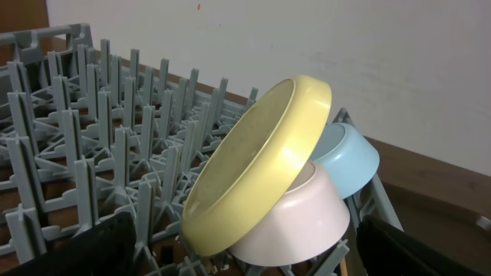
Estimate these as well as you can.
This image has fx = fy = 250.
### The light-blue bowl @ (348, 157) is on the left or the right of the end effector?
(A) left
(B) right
B

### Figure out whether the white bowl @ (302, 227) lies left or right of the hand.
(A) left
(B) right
B

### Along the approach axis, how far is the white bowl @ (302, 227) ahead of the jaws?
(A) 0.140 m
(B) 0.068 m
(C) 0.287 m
B

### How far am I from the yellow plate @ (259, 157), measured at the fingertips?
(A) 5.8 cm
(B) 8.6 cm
A

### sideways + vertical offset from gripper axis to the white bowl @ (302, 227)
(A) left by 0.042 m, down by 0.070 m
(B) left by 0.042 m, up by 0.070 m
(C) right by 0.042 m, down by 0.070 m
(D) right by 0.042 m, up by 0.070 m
C

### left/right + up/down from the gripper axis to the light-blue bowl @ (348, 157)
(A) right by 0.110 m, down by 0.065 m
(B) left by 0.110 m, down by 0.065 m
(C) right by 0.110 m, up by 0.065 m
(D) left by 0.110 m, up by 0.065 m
A

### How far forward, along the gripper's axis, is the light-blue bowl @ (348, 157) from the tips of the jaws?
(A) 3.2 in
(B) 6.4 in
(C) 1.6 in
B

